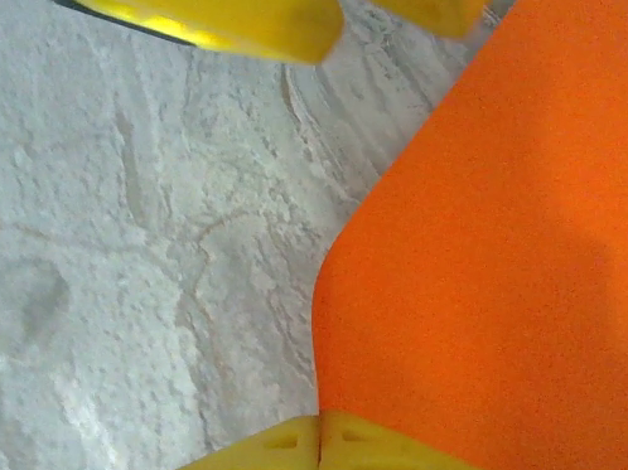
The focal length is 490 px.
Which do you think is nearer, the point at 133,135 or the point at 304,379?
the point at 304,379

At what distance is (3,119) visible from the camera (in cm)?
17.5

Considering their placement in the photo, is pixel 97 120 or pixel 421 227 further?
pixel 97 120

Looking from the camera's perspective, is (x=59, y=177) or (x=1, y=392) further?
(x=59, y=177)

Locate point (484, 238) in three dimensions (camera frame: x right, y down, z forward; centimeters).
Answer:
(4.6, 0.1, 13.2)

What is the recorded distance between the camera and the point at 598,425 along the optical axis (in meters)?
0.113

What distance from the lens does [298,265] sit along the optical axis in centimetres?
14.3

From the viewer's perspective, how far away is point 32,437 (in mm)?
131

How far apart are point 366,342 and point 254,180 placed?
63mm

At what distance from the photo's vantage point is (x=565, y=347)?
11.9cm

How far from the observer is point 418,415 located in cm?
11.7

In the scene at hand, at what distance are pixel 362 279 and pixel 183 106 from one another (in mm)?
88

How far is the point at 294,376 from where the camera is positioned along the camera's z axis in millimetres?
131

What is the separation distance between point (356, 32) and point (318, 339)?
109 millimetres

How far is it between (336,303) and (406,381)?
28mm

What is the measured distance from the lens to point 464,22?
7.5cm

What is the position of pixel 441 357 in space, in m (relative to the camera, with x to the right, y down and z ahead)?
(0.032, 0.031, 0.122)
